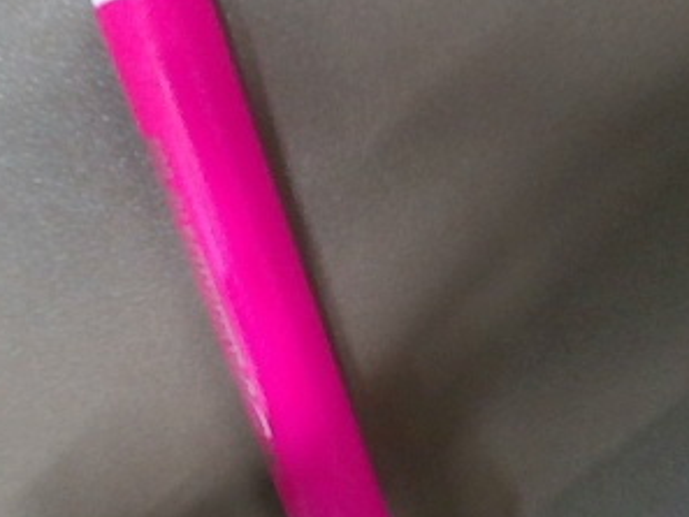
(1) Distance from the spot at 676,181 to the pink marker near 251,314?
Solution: 3 in
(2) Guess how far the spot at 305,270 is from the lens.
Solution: 6 in
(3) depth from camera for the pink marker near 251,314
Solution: 5 in
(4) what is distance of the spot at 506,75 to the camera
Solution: 5 in
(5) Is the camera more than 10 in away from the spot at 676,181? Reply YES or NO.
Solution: NO
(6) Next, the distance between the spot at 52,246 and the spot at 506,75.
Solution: 3 in
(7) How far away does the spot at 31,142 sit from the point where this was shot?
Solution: 5 in
